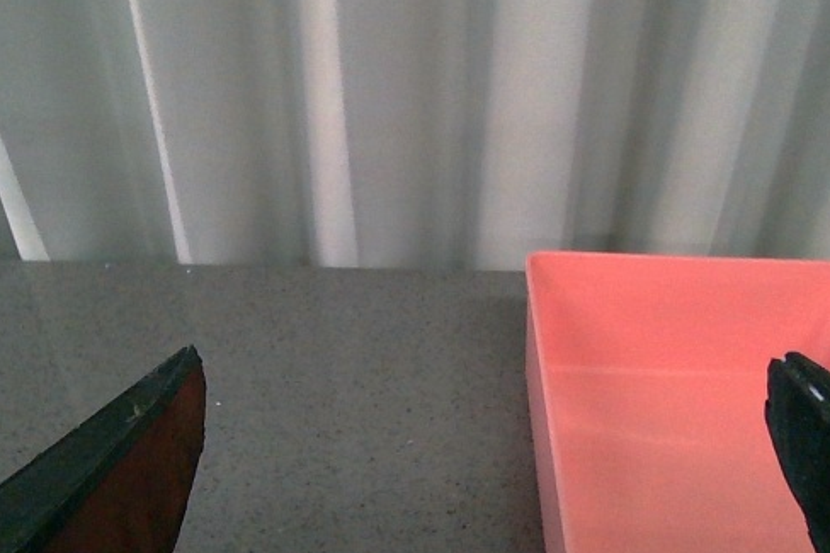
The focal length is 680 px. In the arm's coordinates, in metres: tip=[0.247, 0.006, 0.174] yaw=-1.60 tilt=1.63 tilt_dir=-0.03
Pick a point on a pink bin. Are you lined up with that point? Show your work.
Pink bin: pixel (674, 518)
Going straight down, the gripper lands: below the picture
Gap right in the picture ~ 0.146 m
Gap up in the picture ~ 0.215 m
Picture right, in the arm's axes = (cos(yaw), sin(yaw)) = (cos(-1.60), sin(-1.60)) = (-0.029, -1.000)
Picture up, in the arm's axes = (-sin(yaw), cos(yaw)) = (1.000, -0.029)
Move = gap right * picture right + gap up * picture up = 0.146 * (-0.029, -1.000) + 0.215 * (1.000, -0.029) = (0.211, -0.152) m
Target = tip + move = (0.247, 0.006) + (0.211, -0.152) = (0.458, -0.146) m
Length of the move = sqrt(0.211**2 + (-0.152)**2) = 0.260 m
Lined up (within 0.02 m)? 0.260 >= 0.02, so no
